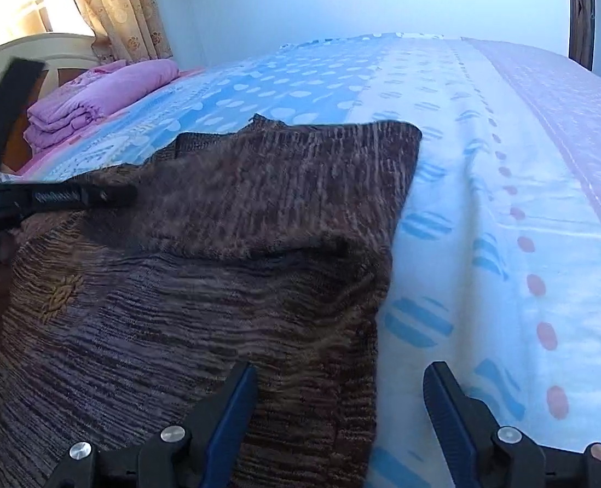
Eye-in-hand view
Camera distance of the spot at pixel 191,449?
about 6.5 cm
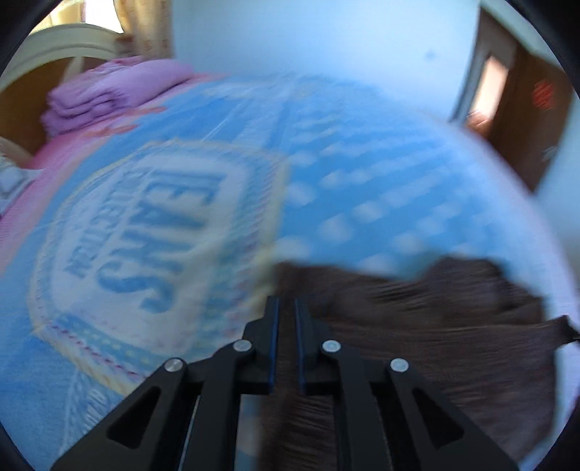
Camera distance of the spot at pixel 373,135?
about 34.4 cm
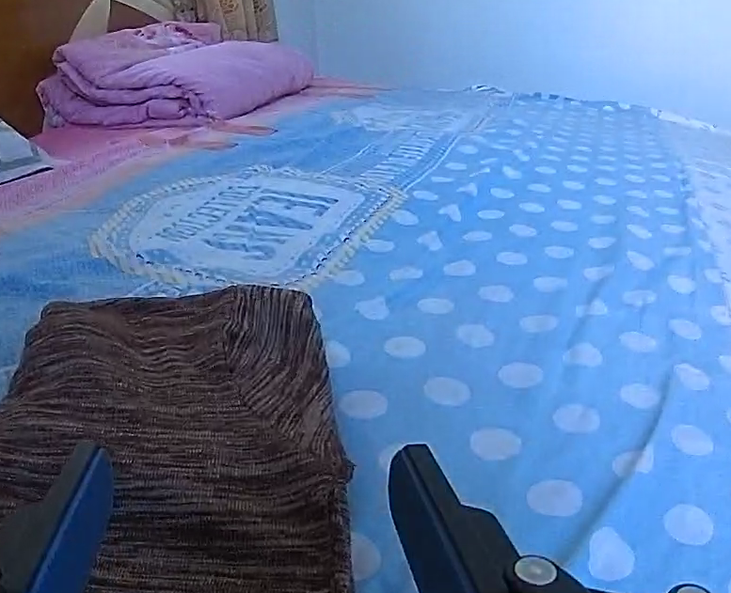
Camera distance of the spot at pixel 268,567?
about 22.4 cm
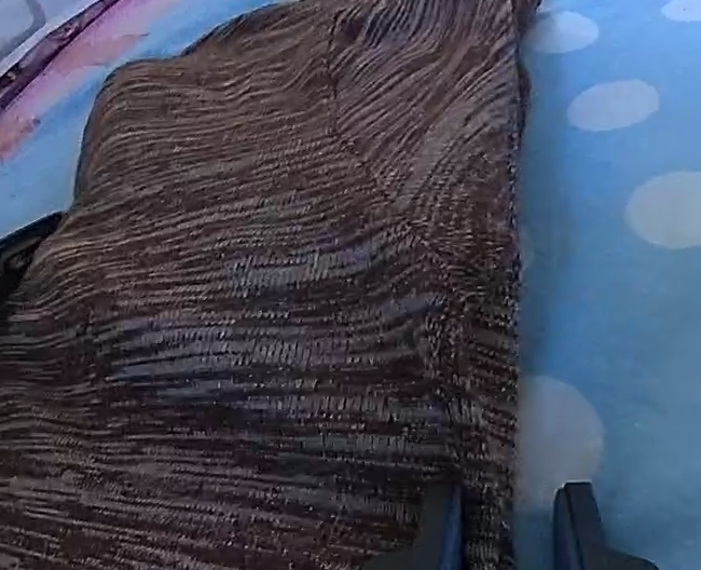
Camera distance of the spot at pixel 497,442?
about 11.7 cm
